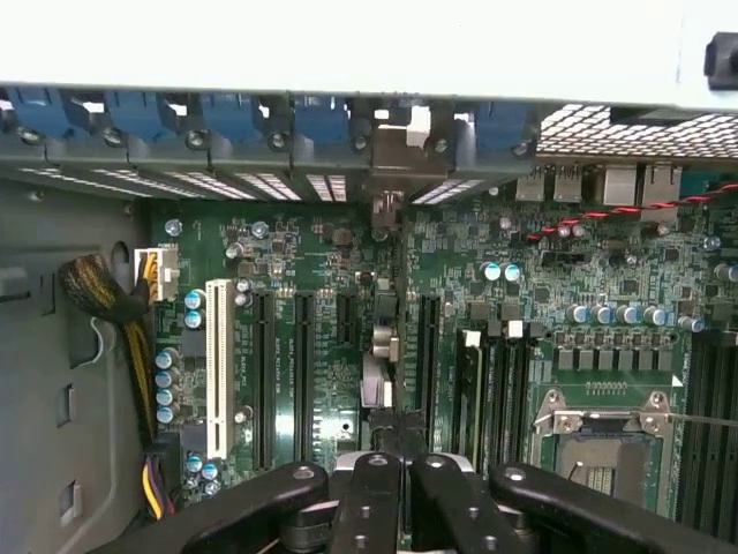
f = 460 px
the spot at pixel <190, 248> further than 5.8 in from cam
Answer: yes
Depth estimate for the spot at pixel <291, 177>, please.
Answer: about 5.2 in
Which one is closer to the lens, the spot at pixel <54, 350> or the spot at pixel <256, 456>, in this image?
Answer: the spot at pixel <54, 350>
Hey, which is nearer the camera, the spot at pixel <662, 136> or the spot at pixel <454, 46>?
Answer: the spot at pixel <454, 46>
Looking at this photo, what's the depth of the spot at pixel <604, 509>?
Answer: about 3.4 in
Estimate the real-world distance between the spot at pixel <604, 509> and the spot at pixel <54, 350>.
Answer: about 6.9 in
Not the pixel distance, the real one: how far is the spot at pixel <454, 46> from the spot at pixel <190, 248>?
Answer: about 7.1 in
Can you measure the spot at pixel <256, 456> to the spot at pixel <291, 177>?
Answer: about 6.1 in
